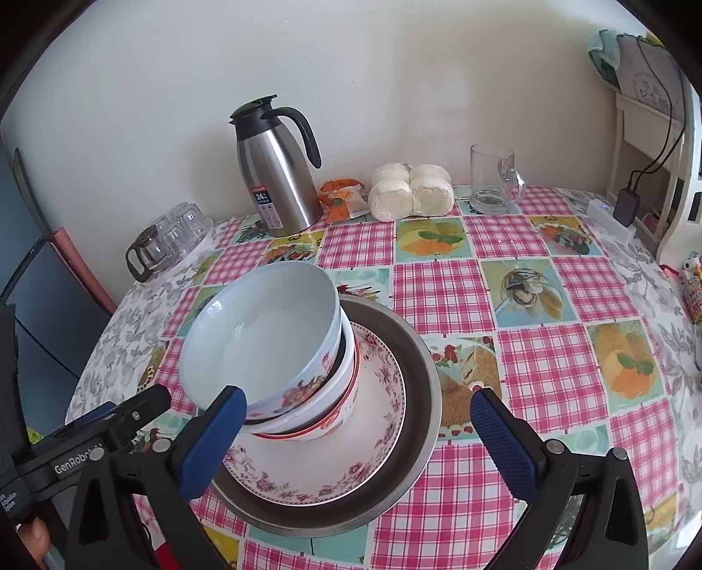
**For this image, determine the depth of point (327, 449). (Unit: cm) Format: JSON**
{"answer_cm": 21.2}

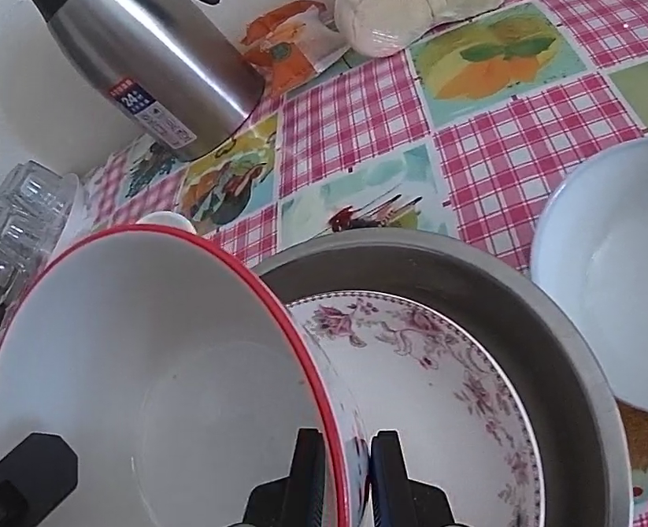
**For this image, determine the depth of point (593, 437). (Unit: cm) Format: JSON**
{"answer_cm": 12.4}

